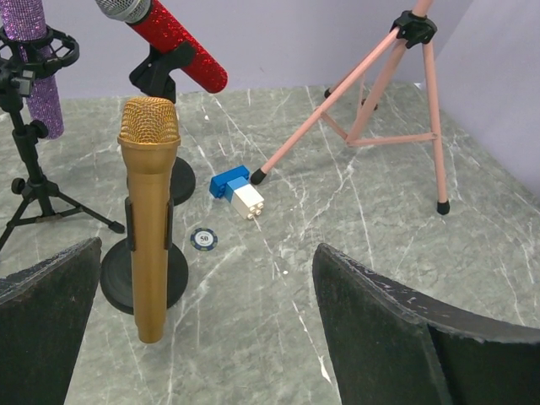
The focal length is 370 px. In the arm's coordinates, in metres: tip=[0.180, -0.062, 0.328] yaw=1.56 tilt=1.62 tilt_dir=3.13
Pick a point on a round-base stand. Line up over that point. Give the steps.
Round-base stand: pixel (115, 281)
Going straight down, the gripper lands: below the picture
Gap right in the picture ≈ -0.082 m
Gap up in the picture ≈ 0.146 m
Picture right, in the arm's axes = (cos(yaw), sin(yaw)) = (cos(1.56), sin(1.56)) = (0.011, 1.000)
Picture up, in the arm's axes = (-sin(yaw), cos(yaw)) = (-1.000, 0.011)
Move = gap right × picture right + gap up × picture up = -0.082 × (0.011, 1.000) + 0.146 × (-1.000, 0.011) = (-0.147, -0.080) m
New position = tip + move = (0.180, -0.062) + (-0.147, -0.080) = (0.033, -0.142) m
Length of the move = √((-0.147)² + (-0.080)²) = 0.167 m
Lined up to begin with (within 0.02 m)? 0.167 ≥ 0.02, so no
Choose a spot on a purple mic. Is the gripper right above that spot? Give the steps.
Purple mic: pixel (24, 20)
Going straight down, the gripper lands: below the picture
Gap right in the picture ≈ -0.188 m
Gap up in the picture ≈ 0.293 m
Picture right, in the arm's axes = (cos(yaw), sin(yaw)) = (cos(1.56), sin(1.56)) = (0.011, 1.000)
Picture up, in the arm's axes = (-sin(yaw), cos(yaw)) = (-1.000, 0.011)
Move = gap right × picture right + gap up × picture up = -0.188 × (0.011, 1.000) + 0.293 × (-1.000, 0.011) = (-0.295, -0.185) m
New position = tip + move = (0.180, -0.062) + (-0.295, -0.185) = (-0.115, -0.247) m
Length of the move = √((-0.295)² + (-0.185)²) = 0.348 m
Lined up (within 0.02 m)? 0.348 ≥ 0.02, so no
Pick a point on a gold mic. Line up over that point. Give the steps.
Gold mic: pixel (149, 229)
Going straight down, the gripper lands: below the picture
Gap right in the picture ≈ -0.035 m
Gap up in the picture ≈ 0.106 m
Picture right, in the arm's axes = (cos(yaw), sin(yaw)) = (cos(1.56), sin(1.56)) = (0.011, 1.000)
Picture up, in the arm's axes = (-sin(yaw), cos(yaw)) = (-1.000, 0.011)
Move = gap right × picture right + gap up × picture up = -0.035 × (0.011, 1.000) + 0.106 × (-1.000, 0.011) = (-0.106, -0.034) m
New position = tip + move = (0.180, -0.062) + (-0.106, -0.034) = (0.074, -0.096) m
Length of the move = √((-0.106)² + (-0.034)²) = 0.111 m
Lined up to begin with (within 0.02 m)? 0.111 ≥ 0.02, so no
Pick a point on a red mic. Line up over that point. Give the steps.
Red mic: pixel (166, 30)
Going straight down, the gripper lands: below the picture
Gap right in the picture ≈ -0.046 m
Gap up in the picture ≈ 0.313 m
Picture right, in the arm's axes = (cos(yaw), sin(yaw)) = (cos(1.56), sin(1.56)) = (0.011, 1.000)
Picture up, in the arm's axes = (-sin(yaw), cos(yaw)) = (-1.000, 0.011)
Move = gap right × picture right + gap up × picture up = -0.046 × (0.011, 1.000) + 0.313 × (-1.000, 0.011) = (-0.314, -0.043) m
New position = tip + move = (0.180, -0.062) + (-0.314, -0.043) = (-0.134, -0.105) m
Length of the move = √((-0.314)² + (-0.043)²) = 0.317 m
Lined up to begin with (within 0.02 m)? 0.317 ≥ 0.02, so no
